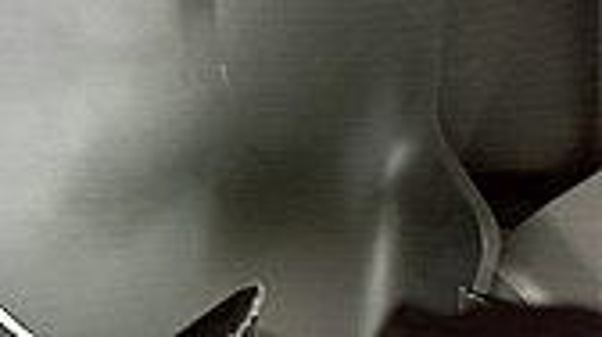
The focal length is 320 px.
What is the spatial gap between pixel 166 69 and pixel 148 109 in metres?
0.018

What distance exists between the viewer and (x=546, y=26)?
234 mm

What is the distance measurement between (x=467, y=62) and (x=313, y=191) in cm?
14.6

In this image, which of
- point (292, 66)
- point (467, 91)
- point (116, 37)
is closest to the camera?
point (116, 37)

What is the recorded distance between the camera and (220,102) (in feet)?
0.470

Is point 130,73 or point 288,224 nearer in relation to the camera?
point 130,73

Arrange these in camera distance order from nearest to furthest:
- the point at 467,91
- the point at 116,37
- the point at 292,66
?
the point at 116,37 → the point at 292,66 → the point at 467,91

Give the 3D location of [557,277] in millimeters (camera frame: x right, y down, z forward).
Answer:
(114, 44, 140)

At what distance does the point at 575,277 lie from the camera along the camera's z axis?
5.32 inches

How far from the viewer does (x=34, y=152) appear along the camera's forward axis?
0.124 metres

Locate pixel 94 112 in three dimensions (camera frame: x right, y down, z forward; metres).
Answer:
(-0.081, -0.026, 0.128)

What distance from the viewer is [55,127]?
0.410ft

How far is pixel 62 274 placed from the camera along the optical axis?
0.134 metres

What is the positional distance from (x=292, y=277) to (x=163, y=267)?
63mm

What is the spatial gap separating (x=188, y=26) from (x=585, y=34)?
292 mm

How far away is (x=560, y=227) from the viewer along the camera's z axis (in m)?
0.139

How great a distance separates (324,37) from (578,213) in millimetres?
135

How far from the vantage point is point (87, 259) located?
0.447ft

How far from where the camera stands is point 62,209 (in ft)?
0.427

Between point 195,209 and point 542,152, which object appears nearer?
point 195,209

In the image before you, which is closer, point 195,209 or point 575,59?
point 195,209

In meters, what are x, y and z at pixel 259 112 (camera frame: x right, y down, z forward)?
(-0.017, -0.030, 0.150)

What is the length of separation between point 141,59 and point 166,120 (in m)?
0.026
